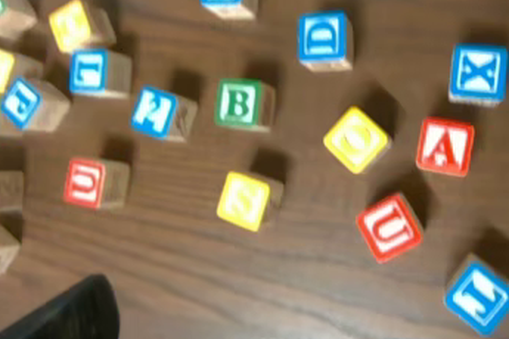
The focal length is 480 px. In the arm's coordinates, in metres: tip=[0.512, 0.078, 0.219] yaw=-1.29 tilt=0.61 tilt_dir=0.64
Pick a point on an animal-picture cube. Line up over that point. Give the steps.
Animal-picture cube: pixel (390, 226)
Going straight down, the gripper lands at: (404, 233)
Gap right in the image ≈ -0.009 m
Gap up in the image ≈ 0.004 m
Image right, in the arm's axes = (cos(yaw), sin(yaw)) = (cos(-1.29), sin(-1.29)) = (0.277, -0.961)
Image up, in the arm's axes = (-sin(yaw), cos(yaw)) = (0.961, 0.277)
Move = gap right × image right + gap up × image up = -0.009 × (0.277, -0.961) + 0.004 × (0.961, 0.277) = (0.001, 0.010) m
Goal = tip + move = (0.512, 0.078) + (0.001, 0.010) = (0.513, 0.088) m
Length of the move = √(0.001² + 0.010²) = 0.010 m
Lined up before the move (within 0.02 m)? 0.010 < 0.02, so yes
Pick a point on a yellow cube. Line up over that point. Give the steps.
Yellow cube: pixel (356, 140)
Going straight down, the gripper lands at: (404, 233)
Gap right in the image ≈ -0.029 m
Gap up in the image ≈ 0.055 m
Image right, in the arm's axes = (cos(yaw), sin(yaw)) = (cos(-1.29), sin(-1.29)) = (0.277, -0.961)
Image up, in the arm's axes = (-sin(yaw), cos(yaw)) = (0.961, 0.277)
Move = gap right × image right + gap up × image up = -0.029 × (0.277, -0.961) + 0.055 × (0.961, 0.277) = (0.045, 0.043) m
Goal = tip + move = (0.512, 0.078) + (0.045, 0.043) = (0.557, 0.121) m
Length of the move = √(0.045² + 0.043²) = 0.062 m
Lined up before the move (within 0.02 m)? 0.062 ≥ 0.02, so no
